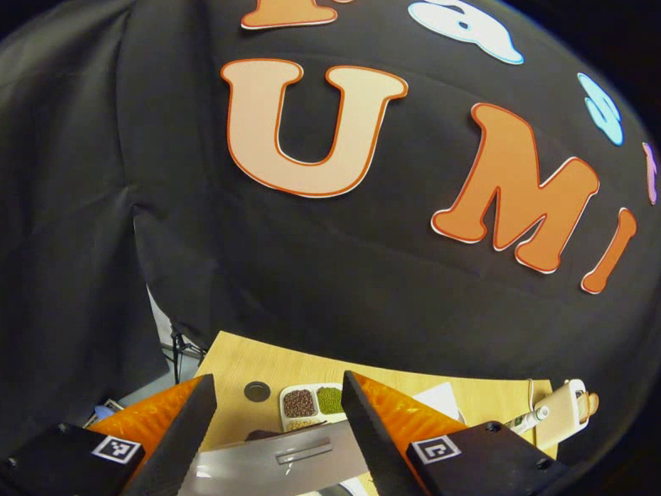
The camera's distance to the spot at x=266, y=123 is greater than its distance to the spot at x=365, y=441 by 391 mm.
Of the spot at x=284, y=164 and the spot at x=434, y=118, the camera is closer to the spot at x=434, y=118.
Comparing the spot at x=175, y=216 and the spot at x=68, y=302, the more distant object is the spot at x=175, y=216.
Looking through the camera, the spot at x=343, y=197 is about 538 mm away.
